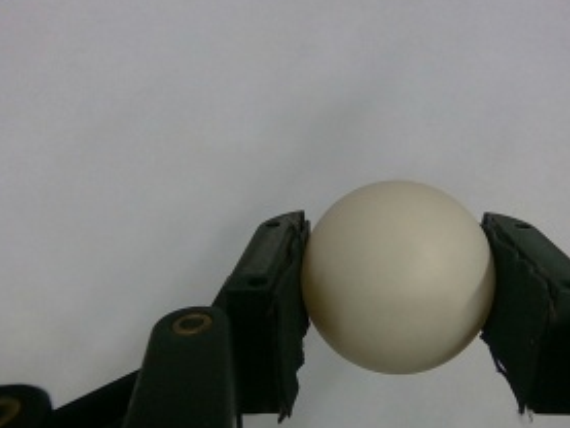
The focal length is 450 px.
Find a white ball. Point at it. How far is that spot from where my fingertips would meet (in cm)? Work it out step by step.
Where the fingertips would meet: at (390, 264), depth ≈ 11.4 cm
White ball: at (398, 266), depth ≈ 7.2 cm
Ahead = object depth - fingertip depth = 7.2 - 11.4 = -4.2 cm
Right of the fingertips ≈ -0.2 cm
Down from the fingertips ≈ -0.2 cm
Distance = sqrt(ahead^2 + right^2 + down^2) = sqrt((-4.2)^2 + (-0.2)^2 + (-0.2)^2) = 4.2 cm
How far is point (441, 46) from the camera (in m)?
0.24
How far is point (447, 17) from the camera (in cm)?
24.6
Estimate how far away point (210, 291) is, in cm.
21.0
